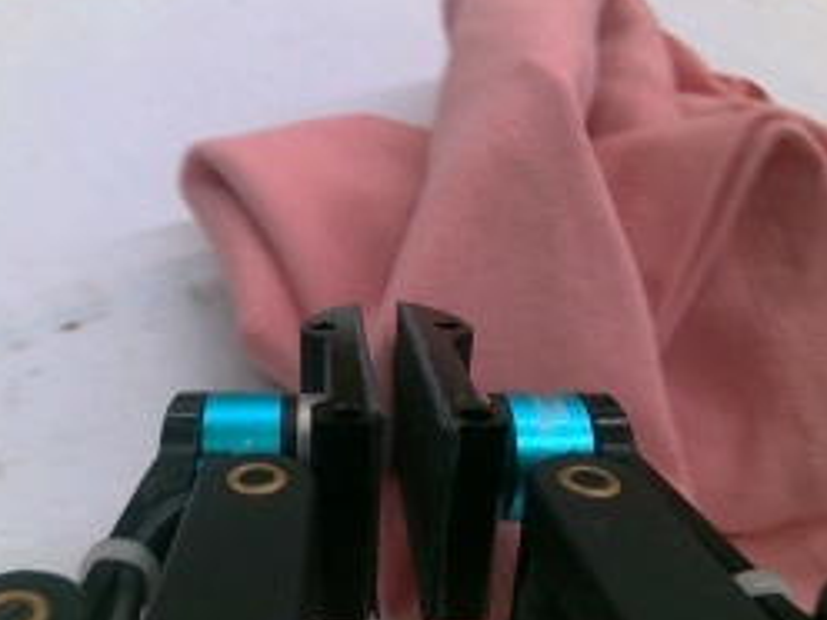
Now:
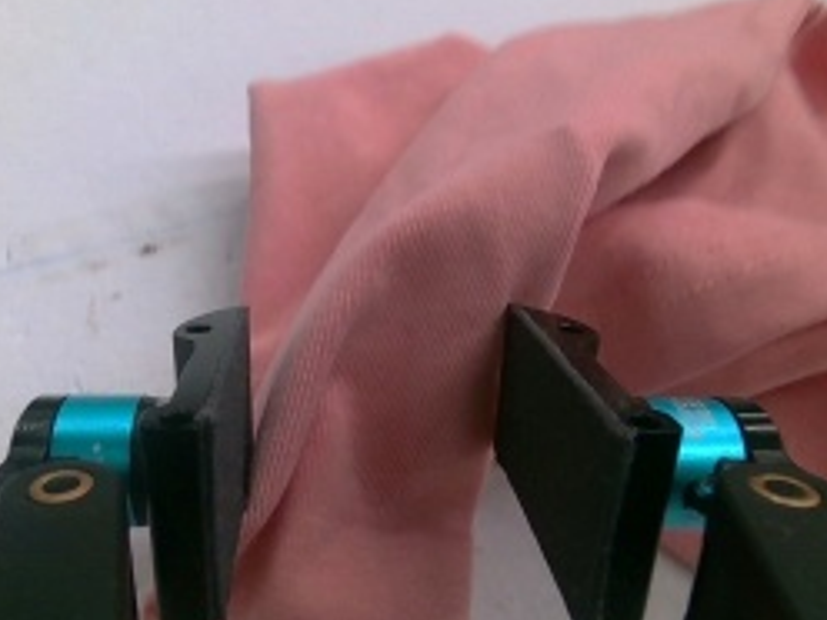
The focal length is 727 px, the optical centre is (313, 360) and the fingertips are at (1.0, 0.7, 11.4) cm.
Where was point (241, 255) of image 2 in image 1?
[162, 323]
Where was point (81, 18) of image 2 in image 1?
[29, 122]
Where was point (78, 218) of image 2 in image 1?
[7, 303]
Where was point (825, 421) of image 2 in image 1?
[720, 424]
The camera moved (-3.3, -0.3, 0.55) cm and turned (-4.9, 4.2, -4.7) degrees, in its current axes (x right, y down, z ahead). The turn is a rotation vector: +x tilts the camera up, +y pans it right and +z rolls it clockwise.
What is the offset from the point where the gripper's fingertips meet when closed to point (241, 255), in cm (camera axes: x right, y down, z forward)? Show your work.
Same point in image 1: (162, 323)
Lens distortion: small
Without the rotation = (162, 323) rotated by (4.9, -4.2, 4.7) degrees = (110, 244)
Disparity in x = 110 - 241 = -131 px
Pixels from centre = 110 - 313 = -203 px
Depth = (focal length * move right - pixels from centre * move ahead) / disparity = (727 * (-3.3) - (-203) * 0.55) / (-131) = (-2399.1 - (-111.65)) / (-131) = -2287.45 / (-131) = 17.5 cm
Right of the camera = (x - centre x) * depth / focal length = (241 - 313) * 17.5 / 727 = -1.7 cm
Down from the camera = (y - centre y) * depth / focal length = (255 - 360) * 17.5 / 727 = -2.5 cm
From the fingertips = (right, down, depth) - fingertips = (-1.7, -2.5, 17.5) - (1.0, 0.7, 11.4) = (-2.7, -3.2, 6.1) cm
Would closing now pinch that exact spot? no
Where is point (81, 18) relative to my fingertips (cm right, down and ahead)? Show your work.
Same point in image 1: (29, 122)
Lens distortion: small
Without the rotation = (29, 122) rotated by (4.9, -4.2, 4.7) degrees = (-21, 15)
Disparity in x = -21 - 81 = -102 px
Pixels from centre = -21 - 313 = -334 px
Depth = (focal length * move right - pixels from centre * move ahead) / disparity = (727 * (-3.3) - (-334) * 0.55) / (-102) = (-2399.1 - (-183.7)) / (-102) = -2215.4 / (-102) = 21.7 cm
Right of the camera = (x - centre x) * depth / focal length = (81 - 313) * 21.7 / 727 = -6.9 cm
Down from the camera = (y - centre y) * depth / focal length = (18 - 360) * 21.7 / 727 = -10.2 cm
From the fingertips = (right, down, depth) - fingertips = (-6.9, -10.2, 21.7) - (1.0, 0.7, 11.4) = (-7.9, -10.9, 10.3) cm
Would closing now pinch that exact spot? no
